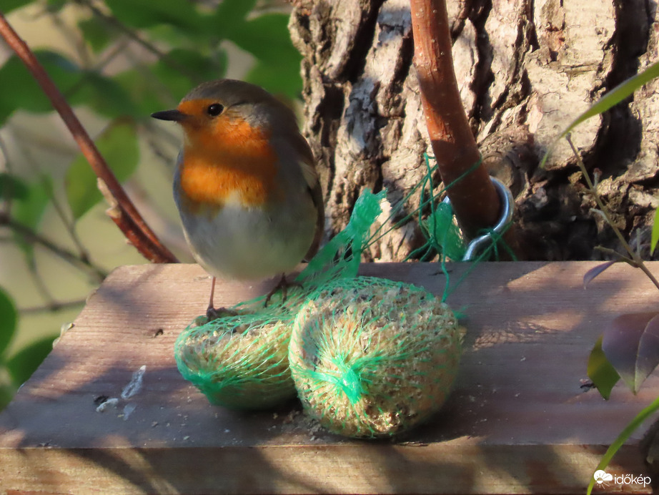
depth to the spot at (103, 33) ... 620 millimeters
farthest of the robin at (246, 184) and the green net bag at (266, 332) ... The robin
range to the spot at (278, 353) ... 373 millimeters
closer to camera (the spot at (19, 425) vs the spot at (394, 165)) ... The spot at (19, 425)
